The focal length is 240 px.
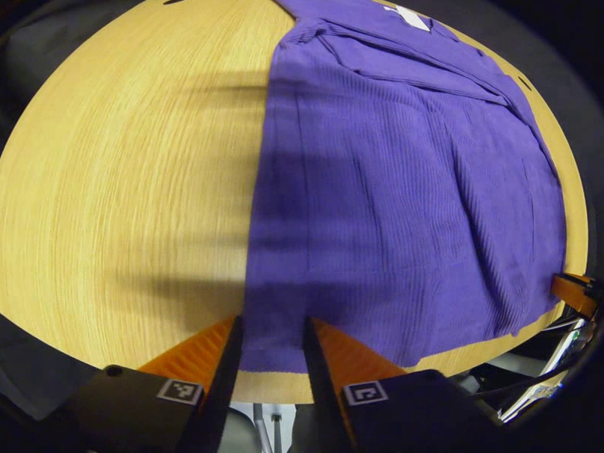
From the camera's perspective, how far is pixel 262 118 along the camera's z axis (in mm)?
158

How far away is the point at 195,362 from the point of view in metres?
0.082

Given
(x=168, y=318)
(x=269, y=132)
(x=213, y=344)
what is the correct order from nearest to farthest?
(x=213, y=344), (x=168, y=318), (x=269, y=132)

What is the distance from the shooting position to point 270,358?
13.2 cm

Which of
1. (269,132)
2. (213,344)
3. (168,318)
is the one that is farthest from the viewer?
(269,132)

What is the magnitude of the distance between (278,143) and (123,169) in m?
0.120

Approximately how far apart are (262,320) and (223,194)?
0.308ft

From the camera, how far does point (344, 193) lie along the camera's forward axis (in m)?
0.153

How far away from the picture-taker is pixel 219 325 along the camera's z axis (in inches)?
4.78

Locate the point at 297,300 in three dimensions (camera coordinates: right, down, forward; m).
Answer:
(-0.002, 0.052, 0.140)

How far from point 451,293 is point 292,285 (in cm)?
12.6

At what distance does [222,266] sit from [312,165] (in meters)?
0.094

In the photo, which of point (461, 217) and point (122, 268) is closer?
point (122, 268)

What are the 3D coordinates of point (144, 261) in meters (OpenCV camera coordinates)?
(-0.104, 0.027, 0.133)

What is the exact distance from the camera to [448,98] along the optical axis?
18.2 cm

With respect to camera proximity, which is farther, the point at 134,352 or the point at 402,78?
the point at 402,78

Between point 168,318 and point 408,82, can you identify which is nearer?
point 168,318

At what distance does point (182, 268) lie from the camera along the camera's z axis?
0.136m

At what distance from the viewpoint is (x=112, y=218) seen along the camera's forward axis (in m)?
0.134

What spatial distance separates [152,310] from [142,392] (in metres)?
0.093

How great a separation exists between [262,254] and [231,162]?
73 mm

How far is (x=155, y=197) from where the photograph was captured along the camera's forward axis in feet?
0.461

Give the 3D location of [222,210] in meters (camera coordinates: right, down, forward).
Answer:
(-0.050, -0.012, 0.145)
